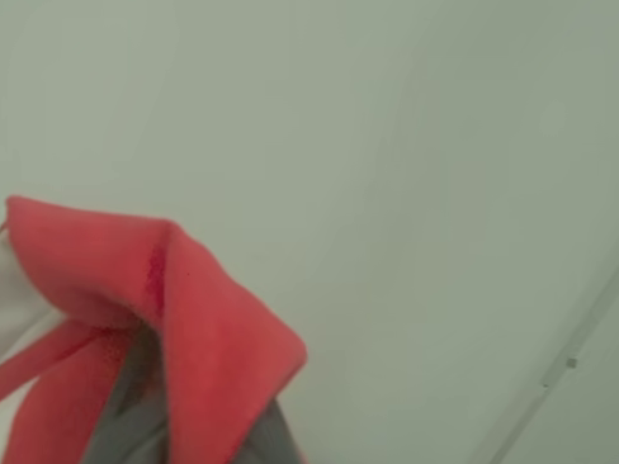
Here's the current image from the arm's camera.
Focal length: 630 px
Query: Could you estimate how far the point at (81, 109) is from the camera (cm)? Number only.
Result: 40.6
Query: which one closer to camera, the point at (520, 69) or the point at (14, 57)?
Result: point at (14, 57)
Query: Relative to the camera, is the point at (372, 60) farther off than the point at (557, 45)?
Result: No
